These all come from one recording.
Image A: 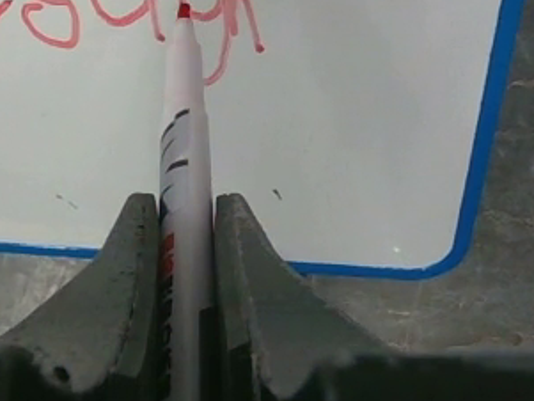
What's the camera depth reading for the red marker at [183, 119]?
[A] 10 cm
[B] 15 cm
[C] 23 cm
B

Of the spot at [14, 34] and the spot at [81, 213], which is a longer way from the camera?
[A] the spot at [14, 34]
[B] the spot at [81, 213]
B

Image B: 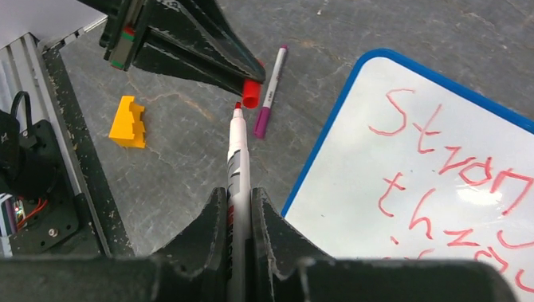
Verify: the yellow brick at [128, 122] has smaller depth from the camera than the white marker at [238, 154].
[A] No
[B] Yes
A

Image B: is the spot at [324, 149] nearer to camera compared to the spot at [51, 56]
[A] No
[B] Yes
B

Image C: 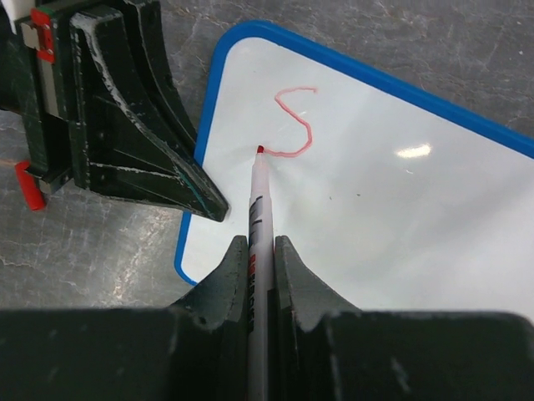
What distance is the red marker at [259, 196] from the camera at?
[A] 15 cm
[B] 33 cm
A

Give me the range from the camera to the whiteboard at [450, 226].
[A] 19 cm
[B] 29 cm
A

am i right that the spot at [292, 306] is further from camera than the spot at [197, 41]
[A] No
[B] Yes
A

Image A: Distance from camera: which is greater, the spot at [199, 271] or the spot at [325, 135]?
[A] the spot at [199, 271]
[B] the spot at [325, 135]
B

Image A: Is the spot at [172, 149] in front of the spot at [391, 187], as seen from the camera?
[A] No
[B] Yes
B

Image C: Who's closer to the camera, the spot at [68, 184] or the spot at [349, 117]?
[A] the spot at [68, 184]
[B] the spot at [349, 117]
B

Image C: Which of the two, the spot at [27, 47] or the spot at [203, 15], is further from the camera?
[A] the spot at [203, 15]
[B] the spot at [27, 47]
A

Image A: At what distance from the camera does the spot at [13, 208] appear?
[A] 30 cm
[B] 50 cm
A

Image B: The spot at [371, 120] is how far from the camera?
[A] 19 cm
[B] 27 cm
B

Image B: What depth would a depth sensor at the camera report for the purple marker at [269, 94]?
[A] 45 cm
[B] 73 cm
A

